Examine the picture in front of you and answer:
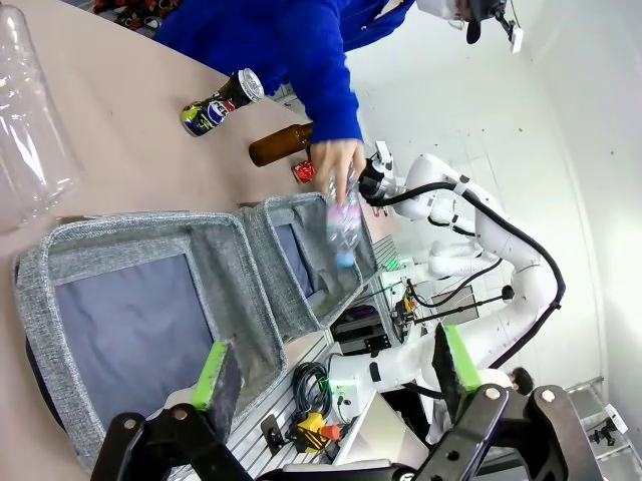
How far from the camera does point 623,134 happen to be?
1802mm

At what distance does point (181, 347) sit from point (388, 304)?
1.731 metres

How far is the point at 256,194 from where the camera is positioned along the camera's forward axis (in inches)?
27.55

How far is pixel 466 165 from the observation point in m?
3.236

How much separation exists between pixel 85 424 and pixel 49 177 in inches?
9.15

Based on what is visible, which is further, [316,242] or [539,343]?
[539,343]

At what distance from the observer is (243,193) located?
0.653 metres

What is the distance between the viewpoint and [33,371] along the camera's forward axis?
0.208 metres

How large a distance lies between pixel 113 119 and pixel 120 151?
0.150 ft

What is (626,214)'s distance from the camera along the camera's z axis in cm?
208.5

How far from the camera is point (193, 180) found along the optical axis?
52.1 cm

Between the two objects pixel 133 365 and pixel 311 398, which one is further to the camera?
pixel 311 398

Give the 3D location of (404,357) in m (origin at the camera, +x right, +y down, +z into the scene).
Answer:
(0.233, 0.311, 0.968)

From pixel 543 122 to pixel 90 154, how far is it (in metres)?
3.606

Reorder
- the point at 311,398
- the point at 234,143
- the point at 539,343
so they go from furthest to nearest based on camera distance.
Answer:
1. the point at 539,343
2. the point at 311,398
3. the point at 234,143

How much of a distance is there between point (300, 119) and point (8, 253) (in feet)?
3.181

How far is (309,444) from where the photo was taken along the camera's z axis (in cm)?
75.7

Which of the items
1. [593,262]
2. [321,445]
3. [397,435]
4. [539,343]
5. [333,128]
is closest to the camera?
[333,128]

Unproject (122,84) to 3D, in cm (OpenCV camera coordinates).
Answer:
(-27.2, -22.1, 41.3)

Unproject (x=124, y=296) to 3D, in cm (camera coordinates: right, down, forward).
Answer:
(-20.8, 5.3, 34.4)

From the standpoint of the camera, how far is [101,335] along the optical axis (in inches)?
11.82

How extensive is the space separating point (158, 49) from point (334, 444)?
1047 millimetres
